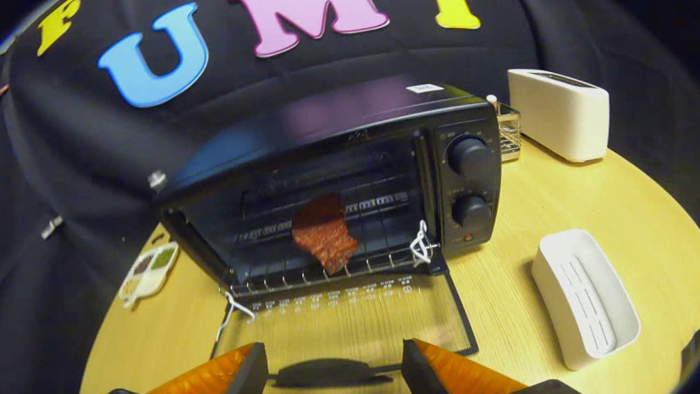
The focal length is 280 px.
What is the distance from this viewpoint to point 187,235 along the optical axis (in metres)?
0.255

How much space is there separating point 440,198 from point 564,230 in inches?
8.08

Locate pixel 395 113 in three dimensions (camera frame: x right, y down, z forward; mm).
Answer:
(36, -77, 209)

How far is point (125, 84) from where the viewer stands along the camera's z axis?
20.00 inches

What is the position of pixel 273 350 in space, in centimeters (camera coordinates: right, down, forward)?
(-8.2, 19.1, 25.1)

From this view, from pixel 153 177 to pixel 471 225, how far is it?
443 millimetres

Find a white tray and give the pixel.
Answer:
(584, 308)

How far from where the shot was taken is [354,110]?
0.248 meters

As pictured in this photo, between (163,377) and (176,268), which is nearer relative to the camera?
(163,377)

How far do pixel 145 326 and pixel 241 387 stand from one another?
435mm

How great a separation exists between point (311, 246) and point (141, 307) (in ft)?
1.393

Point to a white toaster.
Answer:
(559, 113)

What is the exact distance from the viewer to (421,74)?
666 millimetres

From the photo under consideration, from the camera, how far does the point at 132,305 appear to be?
1.300 ft

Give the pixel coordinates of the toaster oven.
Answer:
(364, 172)

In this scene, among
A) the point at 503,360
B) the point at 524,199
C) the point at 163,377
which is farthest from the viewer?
the point at 524,199

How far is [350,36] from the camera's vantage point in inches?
23.29

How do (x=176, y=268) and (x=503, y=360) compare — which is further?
(x=176, y=268)

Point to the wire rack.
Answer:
(322,274)

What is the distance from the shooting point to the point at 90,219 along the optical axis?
1.986ft

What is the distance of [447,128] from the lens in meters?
0.201

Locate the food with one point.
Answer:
(324, 234)
